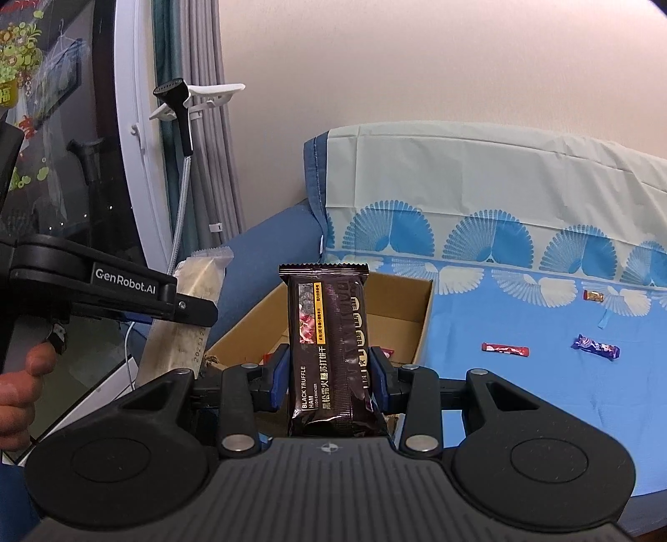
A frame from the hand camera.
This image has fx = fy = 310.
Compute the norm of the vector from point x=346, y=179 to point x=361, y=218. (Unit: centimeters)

12.6 cm or so.

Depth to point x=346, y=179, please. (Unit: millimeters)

Around 892 mm.

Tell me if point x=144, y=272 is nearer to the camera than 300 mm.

yes

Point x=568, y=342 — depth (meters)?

I'd say 0.527 m.

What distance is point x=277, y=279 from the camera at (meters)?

Roughly 0.696 m.

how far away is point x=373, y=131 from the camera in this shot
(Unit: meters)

It's roughly 0.832 m from the lens.

